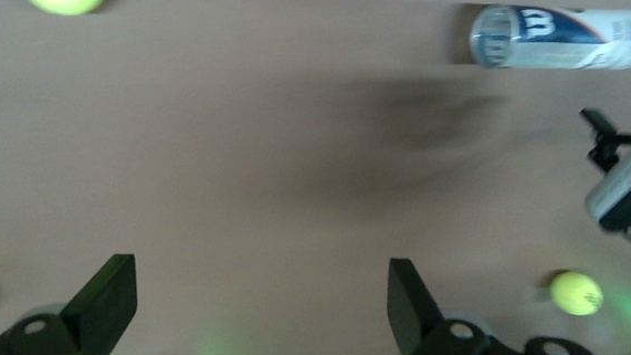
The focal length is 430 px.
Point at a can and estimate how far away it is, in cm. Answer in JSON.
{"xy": [556, 37], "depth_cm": 47.8}
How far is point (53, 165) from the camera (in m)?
0.498
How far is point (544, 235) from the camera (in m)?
0.697
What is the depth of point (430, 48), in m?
0.536
